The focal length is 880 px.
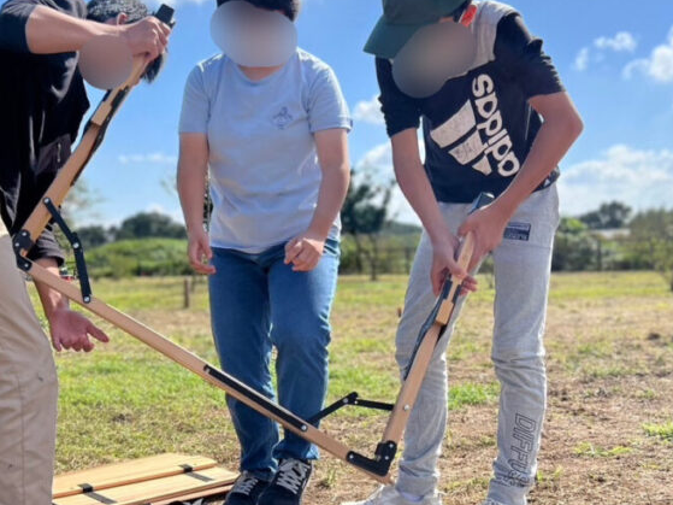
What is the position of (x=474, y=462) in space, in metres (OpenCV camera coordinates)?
(0.70, 1.07, 4.63)

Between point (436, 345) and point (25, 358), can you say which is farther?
point (436, 345)

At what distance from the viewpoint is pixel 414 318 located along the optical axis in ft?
11.6

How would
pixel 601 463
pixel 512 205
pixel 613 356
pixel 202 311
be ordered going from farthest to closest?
1. pixel 202 311
2. pixel 613 356
3. pixel 601 463
4. pixel 512 205

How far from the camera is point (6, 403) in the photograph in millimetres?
2568

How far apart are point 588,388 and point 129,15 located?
16.7 feet

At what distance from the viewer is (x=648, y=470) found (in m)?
4.32

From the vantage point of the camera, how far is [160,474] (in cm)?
405

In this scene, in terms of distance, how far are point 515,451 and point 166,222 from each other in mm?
59001

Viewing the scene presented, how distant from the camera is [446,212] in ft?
11.4

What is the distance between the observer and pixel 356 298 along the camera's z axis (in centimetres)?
2032

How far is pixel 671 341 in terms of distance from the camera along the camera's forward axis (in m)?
10.3

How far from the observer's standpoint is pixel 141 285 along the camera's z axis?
30.4m

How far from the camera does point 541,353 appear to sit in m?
3.29

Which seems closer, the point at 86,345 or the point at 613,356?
the point at 86,345

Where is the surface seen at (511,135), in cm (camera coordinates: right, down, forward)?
(64, -43, 331)

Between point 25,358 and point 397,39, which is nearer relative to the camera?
point 25,358

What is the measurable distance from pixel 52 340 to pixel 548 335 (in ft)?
28.7

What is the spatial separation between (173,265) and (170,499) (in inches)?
1423

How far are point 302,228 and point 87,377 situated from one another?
480 cm

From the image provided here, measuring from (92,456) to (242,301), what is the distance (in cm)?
184

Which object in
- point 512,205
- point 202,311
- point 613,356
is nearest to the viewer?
point 512,205

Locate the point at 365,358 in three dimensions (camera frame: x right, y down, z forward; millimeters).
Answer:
(292, 1110, 9322)
